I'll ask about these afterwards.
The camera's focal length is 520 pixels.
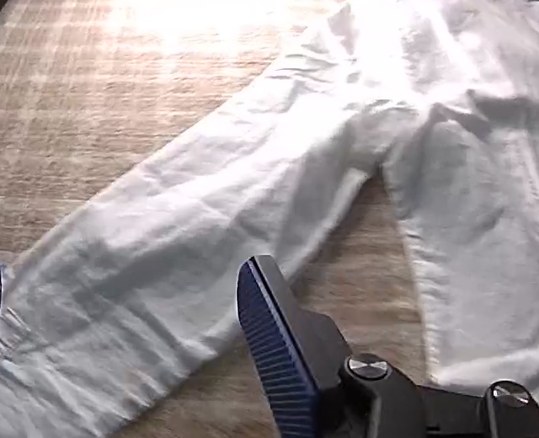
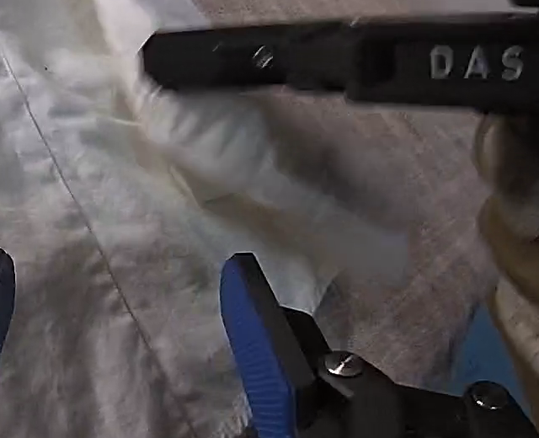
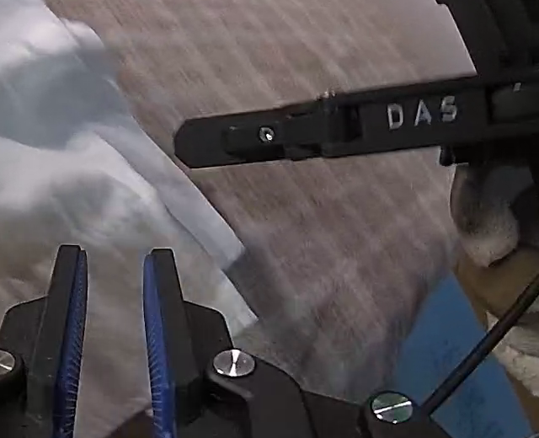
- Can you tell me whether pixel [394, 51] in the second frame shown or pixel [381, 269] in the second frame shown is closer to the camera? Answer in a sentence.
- Between pixel [394, 51] in the second frame shown and pixel [381, 269] in the second frame shown, the lens is nearest to pixel [394, 51] in the second frame shown.
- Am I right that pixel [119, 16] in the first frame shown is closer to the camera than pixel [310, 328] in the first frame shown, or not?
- no
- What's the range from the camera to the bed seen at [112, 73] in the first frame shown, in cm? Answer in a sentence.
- The bed seen at [112, 73] in the first frame shown appears at a camera distance of 37.7cm.
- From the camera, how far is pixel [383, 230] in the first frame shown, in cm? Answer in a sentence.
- Relative to the camera, pixel [383, 230] in the first frame shown sits at a depth of 32.0cm.
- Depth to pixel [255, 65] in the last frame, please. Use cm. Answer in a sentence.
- Pixel [255, 65] in the last frame is at a depth of 32.4cm.
